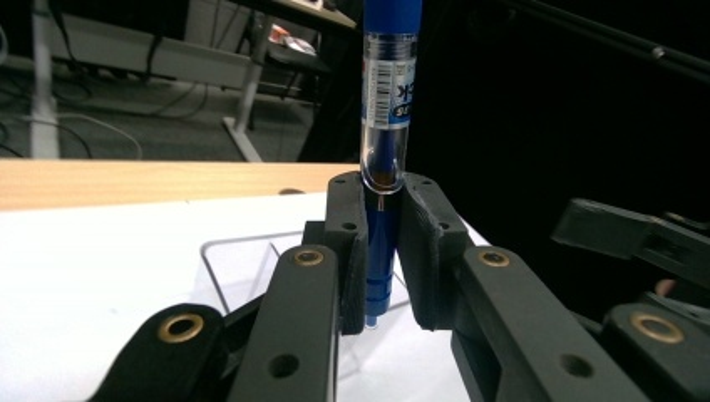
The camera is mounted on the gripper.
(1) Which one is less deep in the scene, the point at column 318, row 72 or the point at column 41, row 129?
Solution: The point at column 41, row 129
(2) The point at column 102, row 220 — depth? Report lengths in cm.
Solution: ~30.0 centimetres
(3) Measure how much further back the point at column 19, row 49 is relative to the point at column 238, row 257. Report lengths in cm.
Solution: ~113.4 centimetres
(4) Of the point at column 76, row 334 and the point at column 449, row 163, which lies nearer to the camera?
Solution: The point at column 76, row 334
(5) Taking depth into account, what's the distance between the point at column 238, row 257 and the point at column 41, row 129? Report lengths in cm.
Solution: ~152.0 centimetres
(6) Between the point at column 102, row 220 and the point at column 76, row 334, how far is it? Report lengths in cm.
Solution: ~10.7 centimetres
